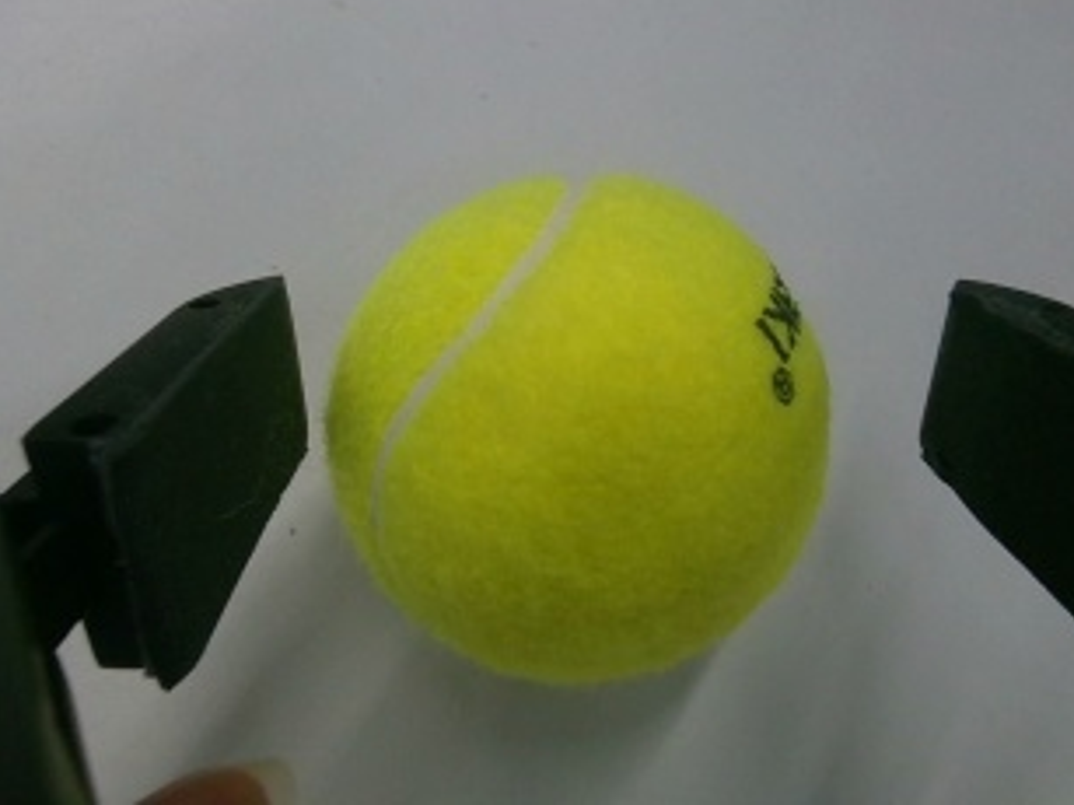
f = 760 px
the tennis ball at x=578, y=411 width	5.9 centimeters
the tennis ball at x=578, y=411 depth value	7.5 centimeters
